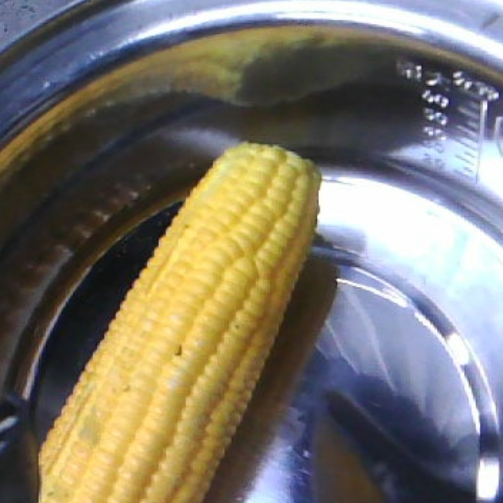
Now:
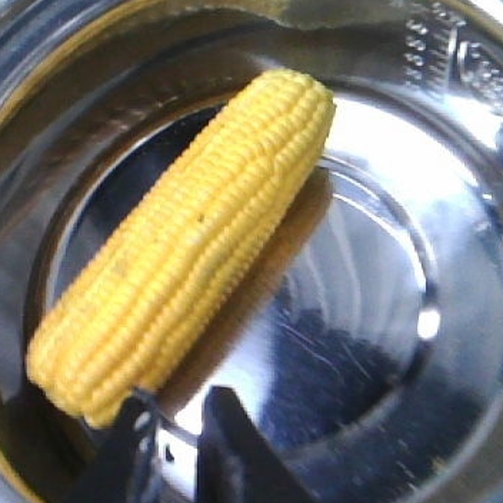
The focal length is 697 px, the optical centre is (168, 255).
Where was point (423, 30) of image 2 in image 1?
[444, 103]
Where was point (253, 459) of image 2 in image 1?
on the gripper
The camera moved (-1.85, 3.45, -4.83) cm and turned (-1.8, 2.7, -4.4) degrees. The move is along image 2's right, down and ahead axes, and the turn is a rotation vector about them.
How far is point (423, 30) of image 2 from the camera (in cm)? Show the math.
In image 1: (444, 103)
Lens distortion: small
Corrected for the turn = (444, 103) rotated by (1.8, -2.7, 4.4) degrees = (420, 103)
Parallax in y = 103 − 30 = 73 px
Pixels from centre = 103 − 255 = -152 px
Depth = (focal length × move down − pixels from centre × move ahead) ÷ parallax = (697 × 3.45 − (-152) × (-4.83)) ÷ 73 = (2404.65 − 734.16) ÷ 73 = 1670.49 ÷ 73 = 22.9 cm
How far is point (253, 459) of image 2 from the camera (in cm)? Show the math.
In image 1: it moves with the camera, so can't triangulate
Depth by eye ≈ 9.0 cm
